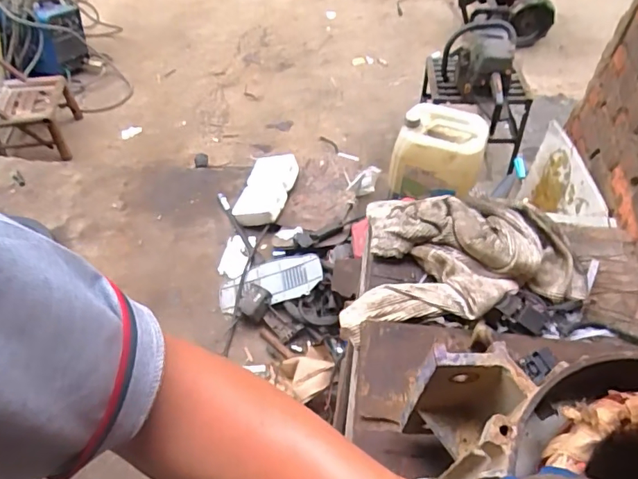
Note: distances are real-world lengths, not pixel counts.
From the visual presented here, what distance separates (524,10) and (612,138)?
1.497m

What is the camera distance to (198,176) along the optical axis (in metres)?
1.976

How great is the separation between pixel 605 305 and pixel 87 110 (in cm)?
248.0

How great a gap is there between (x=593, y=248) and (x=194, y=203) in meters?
1.476

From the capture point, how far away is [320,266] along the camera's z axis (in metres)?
1.604

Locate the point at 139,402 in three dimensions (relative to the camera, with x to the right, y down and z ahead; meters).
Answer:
(-0.103, 0.094, 0.282)

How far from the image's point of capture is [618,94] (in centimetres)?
129.8

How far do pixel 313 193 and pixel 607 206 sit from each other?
95.6 cm

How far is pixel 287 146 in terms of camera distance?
2.245 metres

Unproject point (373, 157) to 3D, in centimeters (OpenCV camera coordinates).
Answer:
(22.4, -33.9, 202.7)

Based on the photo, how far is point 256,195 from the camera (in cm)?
181.4

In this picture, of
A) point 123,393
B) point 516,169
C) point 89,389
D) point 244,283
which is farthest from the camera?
point 516,169

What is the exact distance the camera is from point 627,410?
33.1 centimetres

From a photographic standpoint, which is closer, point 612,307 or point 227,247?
point 612,307

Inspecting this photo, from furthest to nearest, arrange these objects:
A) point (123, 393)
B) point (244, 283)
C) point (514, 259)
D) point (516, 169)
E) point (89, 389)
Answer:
point (516, 169) → point (244, 283) → point (514, 259) → point (123, 393) → point (89, 389)

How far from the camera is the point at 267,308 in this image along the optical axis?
5.015 ft

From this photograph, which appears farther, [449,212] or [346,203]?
[346,203]

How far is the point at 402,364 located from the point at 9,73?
2.575 meters

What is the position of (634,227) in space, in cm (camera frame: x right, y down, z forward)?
(72.9, -2.8, 113.5)

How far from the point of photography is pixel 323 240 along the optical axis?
1654 mm

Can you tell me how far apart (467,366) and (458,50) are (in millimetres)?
1567

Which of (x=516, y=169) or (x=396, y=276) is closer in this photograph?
(x=396, y=276)

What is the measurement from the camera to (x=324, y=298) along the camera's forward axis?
60.85 inches
